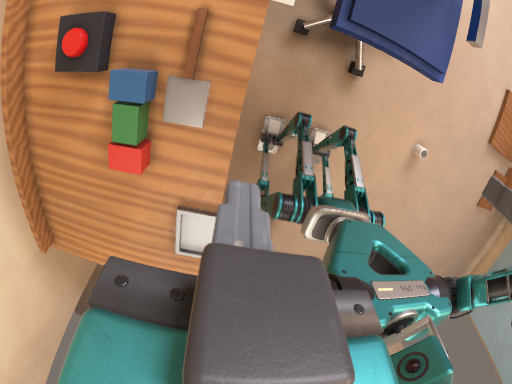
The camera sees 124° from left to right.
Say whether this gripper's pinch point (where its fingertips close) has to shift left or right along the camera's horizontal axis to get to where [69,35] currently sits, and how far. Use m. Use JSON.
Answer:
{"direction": "left", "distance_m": 0.392}

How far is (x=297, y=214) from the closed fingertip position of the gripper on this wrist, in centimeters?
54.1

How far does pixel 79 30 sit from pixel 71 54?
0.184 ft

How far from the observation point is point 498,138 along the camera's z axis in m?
1.268

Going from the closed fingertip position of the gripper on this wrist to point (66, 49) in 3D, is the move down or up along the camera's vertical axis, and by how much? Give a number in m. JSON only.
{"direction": "up", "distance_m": 0.317}

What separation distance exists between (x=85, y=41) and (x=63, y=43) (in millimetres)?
60

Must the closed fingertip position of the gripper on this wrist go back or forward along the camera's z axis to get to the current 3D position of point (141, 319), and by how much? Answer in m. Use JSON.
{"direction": "back", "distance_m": 0.106}

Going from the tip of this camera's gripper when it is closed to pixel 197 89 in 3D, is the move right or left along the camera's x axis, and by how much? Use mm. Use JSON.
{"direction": "left", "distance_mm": 118}

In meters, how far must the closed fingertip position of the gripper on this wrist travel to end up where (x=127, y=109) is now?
0.417

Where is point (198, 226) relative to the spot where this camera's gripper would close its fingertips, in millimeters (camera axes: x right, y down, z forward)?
(-157, 96, 514)

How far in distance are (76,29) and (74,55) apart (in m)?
0.060

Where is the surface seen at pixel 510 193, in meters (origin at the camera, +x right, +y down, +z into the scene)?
(0.278, 0.002, 0.150)

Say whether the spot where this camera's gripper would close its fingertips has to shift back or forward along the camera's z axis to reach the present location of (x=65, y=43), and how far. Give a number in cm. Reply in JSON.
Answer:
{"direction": "forward", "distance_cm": 16.6}

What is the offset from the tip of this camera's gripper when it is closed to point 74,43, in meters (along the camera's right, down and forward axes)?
(-0.379, -0.323, 0.171)

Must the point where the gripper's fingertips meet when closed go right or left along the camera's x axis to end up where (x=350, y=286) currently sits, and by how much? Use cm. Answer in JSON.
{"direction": "right", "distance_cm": 16.4}

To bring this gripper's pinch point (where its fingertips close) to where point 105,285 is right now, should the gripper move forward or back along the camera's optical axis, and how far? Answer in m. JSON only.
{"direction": "back", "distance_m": 0.102}

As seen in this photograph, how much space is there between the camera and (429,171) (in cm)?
148.6

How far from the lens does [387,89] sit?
1182mm

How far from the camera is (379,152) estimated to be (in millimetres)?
1401

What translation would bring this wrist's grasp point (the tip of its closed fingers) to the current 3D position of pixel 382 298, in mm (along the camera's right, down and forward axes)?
(227, 177, 179)
